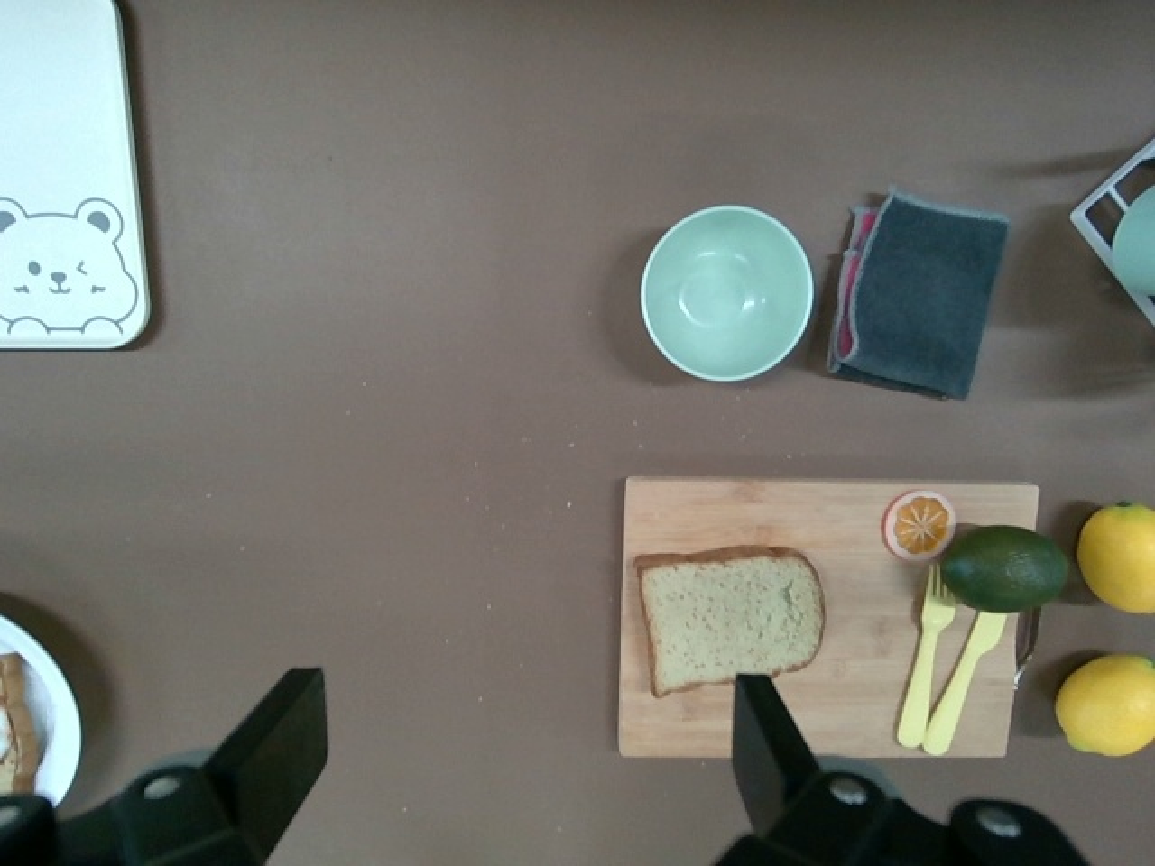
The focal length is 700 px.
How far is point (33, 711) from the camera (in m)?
0.574
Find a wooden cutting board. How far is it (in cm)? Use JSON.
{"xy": [843, 699], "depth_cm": 57.7}
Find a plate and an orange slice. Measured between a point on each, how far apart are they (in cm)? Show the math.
Plate: at (49, 695), depth ≈ 56.6 cm
Orange slice: at (921, 518), depth ≈ 54.7 cm
Gap in the image plane ≈ 71.8 cm
Depth gap = 56.6 - 54.7 = 1.9 cm
Straight-line distance = √(gap in the image plane² + depth gap²) = √(71.8² + 1.9²) = 71.8 cm
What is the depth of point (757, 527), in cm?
55.3
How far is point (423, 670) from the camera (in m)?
0.582
